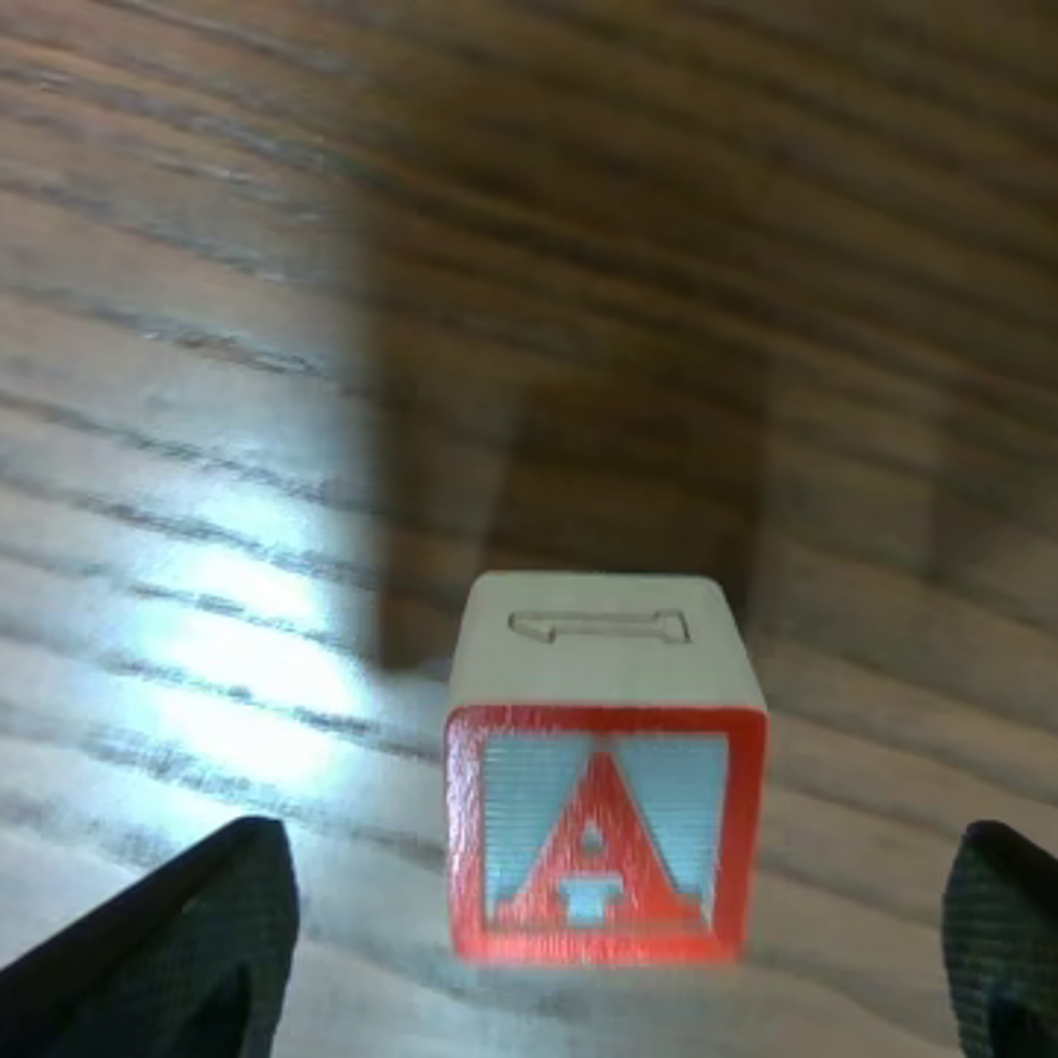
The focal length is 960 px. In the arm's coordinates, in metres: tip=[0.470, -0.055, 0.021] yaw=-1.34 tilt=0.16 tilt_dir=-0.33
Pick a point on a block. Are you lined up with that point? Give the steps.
Block: at (609, 715)
Where the gripper would land: (603, 866)
Gap right in the picture ≈ 0.000 m
Gap up in the picture ≈ 0.018 m
Picture right, in the arm's axes = (cos(yaw), sin(yaw)) = (cos(-1.34), sin(-1.34)) = (0.229, -0.973)
Picture up, in the arm's axes = (-sin(yaw), cos(yaw)) = (0.973, 0.229)
Move = gap right * picture right + gap up * picture up = 0.000 * (0.229, -0.973) + 0.018 * (0.973, 0.229) = (0.018, 0.004) m
Goal = tip + move = (0.470, -0.055) + (0.018, 0.004) = (0.488, -0.051) m
Distance to move = sqrt(0.018^2 + 0.004^2) = 0.018 m
Lined up (within 0.02 m)? 0.018 < 0.02, so yes
